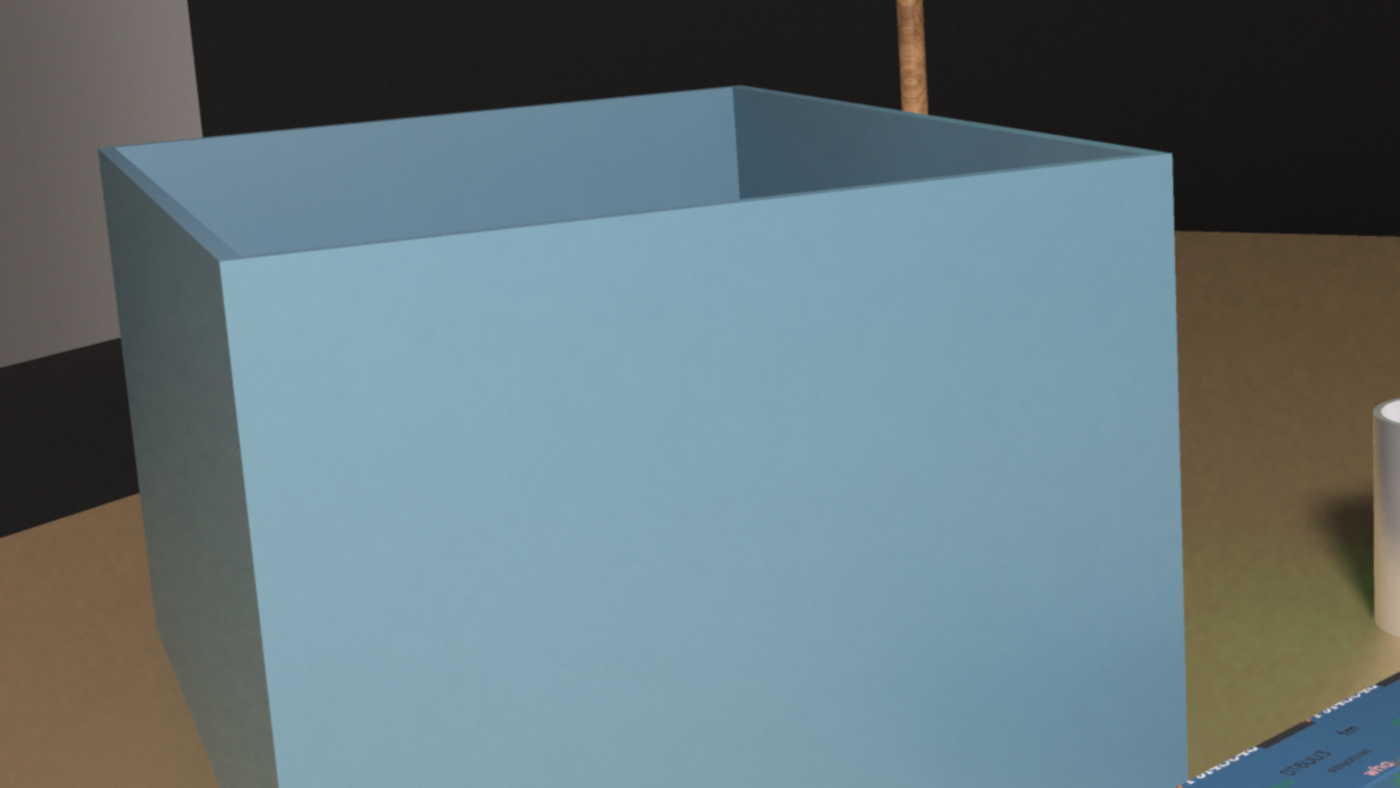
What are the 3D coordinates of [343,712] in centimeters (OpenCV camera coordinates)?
(-10.4, 9.3, 68.1)

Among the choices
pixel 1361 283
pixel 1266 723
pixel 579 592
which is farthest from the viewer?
pixel 1361 283

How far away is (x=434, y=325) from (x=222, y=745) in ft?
0.774

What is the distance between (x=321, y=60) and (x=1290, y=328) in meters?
4.238

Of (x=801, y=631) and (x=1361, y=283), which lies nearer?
(x=801, y=631)

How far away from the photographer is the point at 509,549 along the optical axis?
0.688m

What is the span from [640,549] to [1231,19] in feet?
10.781

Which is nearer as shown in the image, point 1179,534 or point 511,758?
point 511,758

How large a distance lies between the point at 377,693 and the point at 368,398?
8.8cm

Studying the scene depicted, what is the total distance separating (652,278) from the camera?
0.688 metres

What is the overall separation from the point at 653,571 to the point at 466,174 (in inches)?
15.90

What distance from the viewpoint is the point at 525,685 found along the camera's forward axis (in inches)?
27.47

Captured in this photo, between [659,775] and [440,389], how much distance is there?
14.2cm

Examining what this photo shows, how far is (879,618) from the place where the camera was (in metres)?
0.733

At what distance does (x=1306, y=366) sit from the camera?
1437mm

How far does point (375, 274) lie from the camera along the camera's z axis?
66.1 cm

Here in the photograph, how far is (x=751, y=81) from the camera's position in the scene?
456.7 centimetres

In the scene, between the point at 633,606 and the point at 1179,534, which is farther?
the point at 1179,534

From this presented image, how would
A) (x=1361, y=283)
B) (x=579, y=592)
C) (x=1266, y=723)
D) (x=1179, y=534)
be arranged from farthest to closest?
(x=1361, y=283), (x=1266, y=723), (x=1179, y=534), (x=579, y=592)

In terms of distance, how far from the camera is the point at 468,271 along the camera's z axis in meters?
0.669

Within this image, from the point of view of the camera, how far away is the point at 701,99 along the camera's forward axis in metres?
1.097

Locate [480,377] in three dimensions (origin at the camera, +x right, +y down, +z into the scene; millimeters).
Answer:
(-64, -5, 676)

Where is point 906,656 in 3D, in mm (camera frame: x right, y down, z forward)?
(66, 83, 738)
